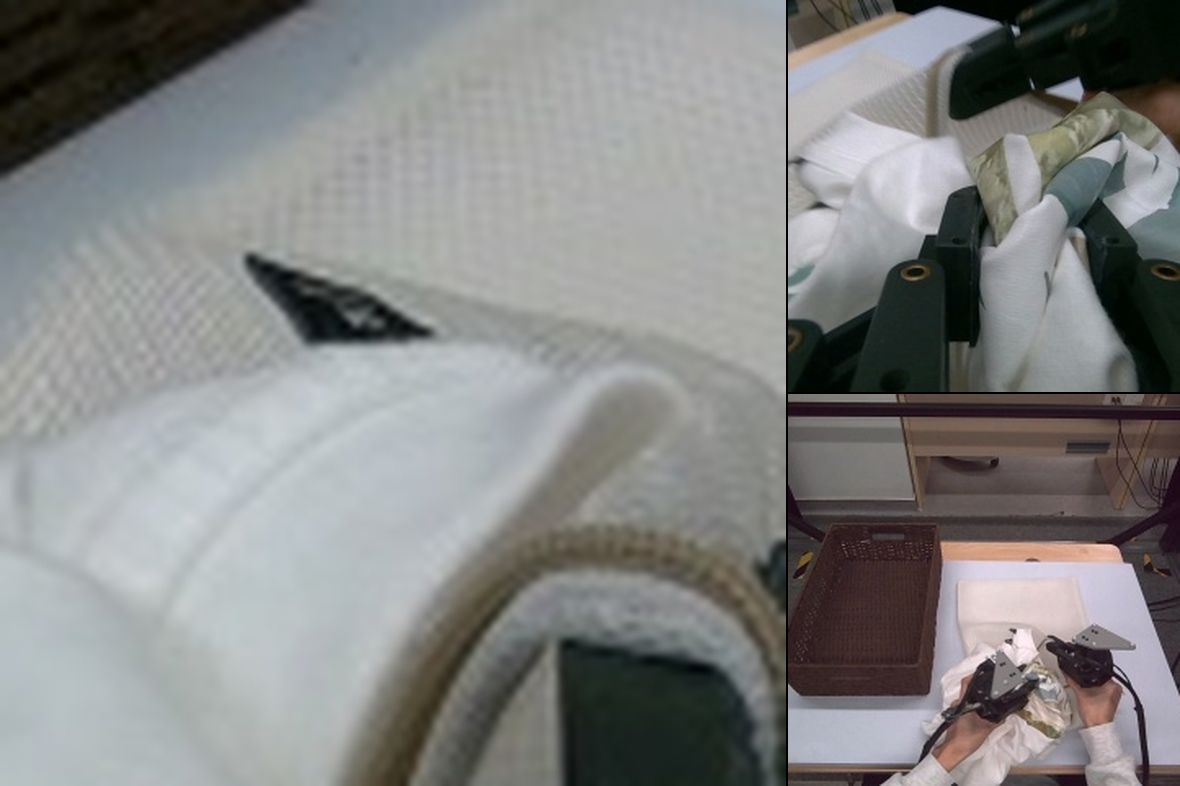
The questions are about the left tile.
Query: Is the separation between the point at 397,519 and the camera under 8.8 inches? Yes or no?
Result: Yes.
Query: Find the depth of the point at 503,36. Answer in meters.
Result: Around 0.371 meters.
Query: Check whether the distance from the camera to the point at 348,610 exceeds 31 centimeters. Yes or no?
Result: No.
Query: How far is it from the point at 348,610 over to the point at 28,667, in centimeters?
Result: Around 2.4 centimeters.
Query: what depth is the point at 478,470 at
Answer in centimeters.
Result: Around 14.8 centimeters.
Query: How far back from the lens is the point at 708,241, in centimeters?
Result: Around 30.6 centimeters.
